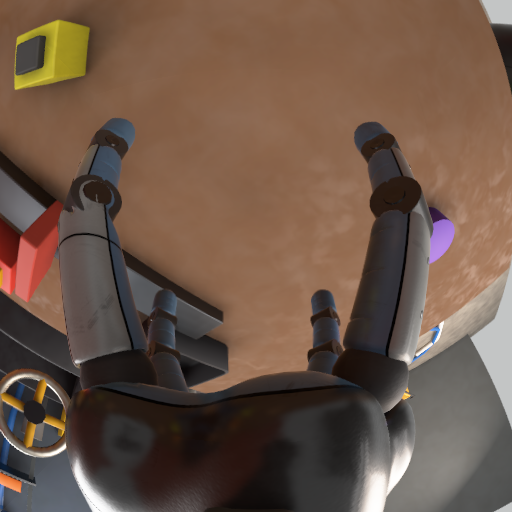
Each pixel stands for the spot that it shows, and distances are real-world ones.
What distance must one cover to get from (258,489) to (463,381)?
440.9 cm

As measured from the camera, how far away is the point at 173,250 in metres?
0.240

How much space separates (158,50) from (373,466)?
0.743 ft

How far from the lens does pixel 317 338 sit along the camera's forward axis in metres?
0.139

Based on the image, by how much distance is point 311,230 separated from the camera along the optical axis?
0.783 ft

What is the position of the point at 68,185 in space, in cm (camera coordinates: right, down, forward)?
(-18.6, -7.0, 17.7)

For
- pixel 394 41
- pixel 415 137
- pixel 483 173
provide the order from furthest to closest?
pixel 483 173
pixel 415 137
pixel 394 41

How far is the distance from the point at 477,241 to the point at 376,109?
0.302m

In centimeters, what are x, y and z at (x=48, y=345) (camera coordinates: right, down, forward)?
(-50.2, 21.7, 39.2)

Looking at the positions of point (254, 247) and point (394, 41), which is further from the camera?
point (254, 247)

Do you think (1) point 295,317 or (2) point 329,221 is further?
(1) point 295,317

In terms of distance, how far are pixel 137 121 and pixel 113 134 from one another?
4.12 inches

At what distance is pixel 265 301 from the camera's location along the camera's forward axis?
11.96 inches

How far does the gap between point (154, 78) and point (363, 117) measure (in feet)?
0.568

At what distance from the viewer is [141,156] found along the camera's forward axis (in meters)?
0.174

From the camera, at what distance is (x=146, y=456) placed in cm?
2.5

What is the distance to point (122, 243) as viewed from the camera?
0.749 feet

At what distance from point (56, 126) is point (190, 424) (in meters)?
0.248

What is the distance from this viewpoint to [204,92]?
0.148 metres

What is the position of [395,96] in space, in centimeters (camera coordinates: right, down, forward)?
(12.3, -14.0, 15.1)

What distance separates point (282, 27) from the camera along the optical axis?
0.385 ft

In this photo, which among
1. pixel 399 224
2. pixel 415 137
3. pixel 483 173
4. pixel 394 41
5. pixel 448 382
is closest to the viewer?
pixel 399 224

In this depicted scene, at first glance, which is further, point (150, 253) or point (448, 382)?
point (448, 382)
